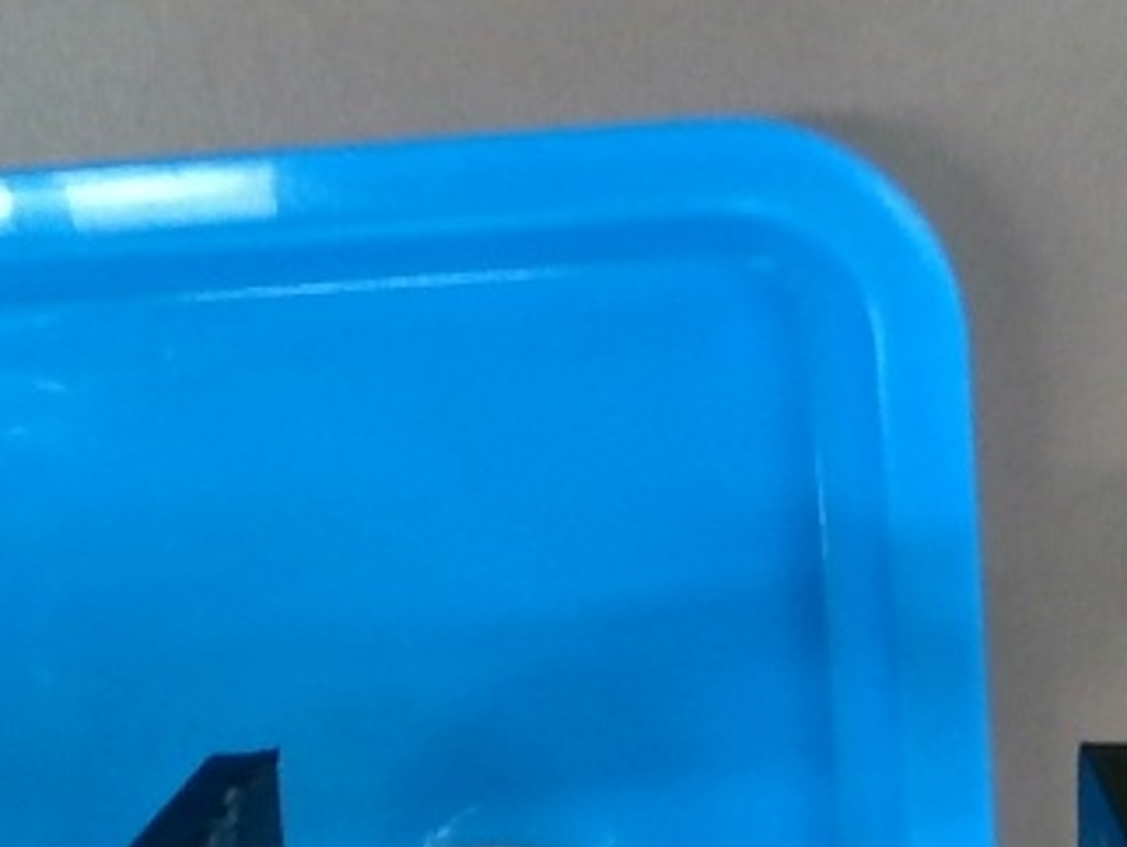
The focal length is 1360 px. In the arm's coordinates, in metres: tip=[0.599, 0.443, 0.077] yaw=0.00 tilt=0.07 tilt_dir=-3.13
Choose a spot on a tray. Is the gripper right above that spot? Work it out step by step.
Tray: pixel (505, 481)
Where the gripper would land: (730, 565)
Error right in the image ≈ -0.039 m
Error up in the image ≈ 0.015 m
Image right, in the arm's axes = (cos(yaw), sin(yaw)) = (cos(0.00), sin(0.00)) = (1.000, 0.000)
Image up, in the arm's axes = (-sin(yaw), cos(yaw)) = (0.000, 1.000)
Move = error right · image right + error up · image up = -0.039 · (1.000, 0.000) + 0.015 · (0.000, 1.000) = (-0.039, 0.015) m
Target = tip + move = (0.599, 0.443) + (-0.039, 0.015) = (0.560, 0.458) m
Distance to move = √((-0.039)² + 0.015²) = 0.042 m
Lined up (within 0.02 m)? 0.042 ≥ 0.02, so no
